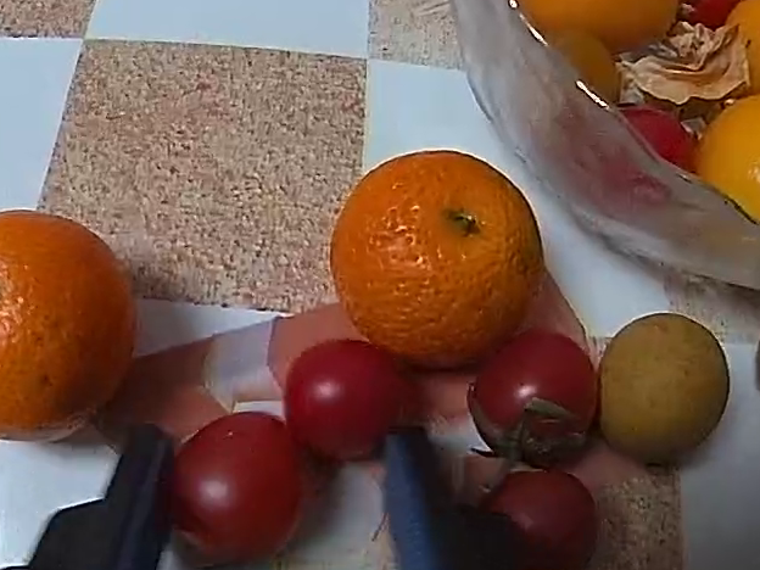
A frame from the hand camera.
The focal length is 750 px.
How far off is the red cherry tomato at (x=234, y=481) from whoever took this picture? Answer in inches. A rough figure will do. I'd say 4in.
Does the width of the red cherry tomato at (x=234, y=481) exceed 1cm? yes
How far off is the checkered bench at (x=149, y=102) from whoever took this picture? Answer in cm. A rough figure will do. The camera is 16cm from the checkered bench at (x=149, y=102).
